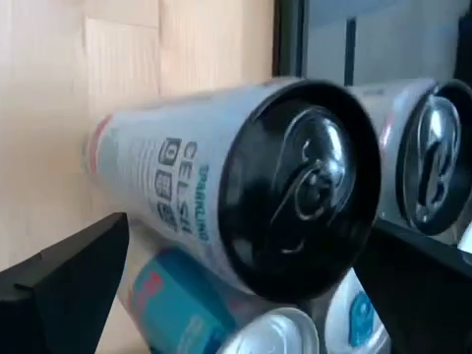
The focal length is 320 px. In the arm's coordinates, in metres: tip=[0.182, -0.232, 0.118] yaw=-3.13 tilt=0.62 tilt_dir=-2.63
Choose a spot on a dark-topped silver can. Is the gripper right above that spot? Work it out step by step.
Dark-topped silver can: pixel (284, 198)
Spot straight below the gripper: (233, 233)
Gap right in the picture ~ 0.004 m
Gap up in the picture ~ 0.014 m
Picture right, in the arm's axes = (cos(yaw), sin(yaw)) = (cos(-3.13), sin(-3.13)) = (-1.000, -0.012)
Picture up, in the arm's axes = (-sin(yaw), cos(yaw)) = (0.012, -1.000)
Move = gap right * picture right + gap up * picture up = 0.004 * (-1.000, -0.012) + 0.014 * (0.012, -1.000) = (-0.004, -0.014) m
Target = tip + move = (0.182, -0.232) + (-0.004, -0.014) = (0.178, -0.246) m
Length of the move = sqrt((-0.004)**2 + (-0.014)**2) = 0.015 m
Lined up (within 0.02 m)? 0.015 < 0.02, so yes
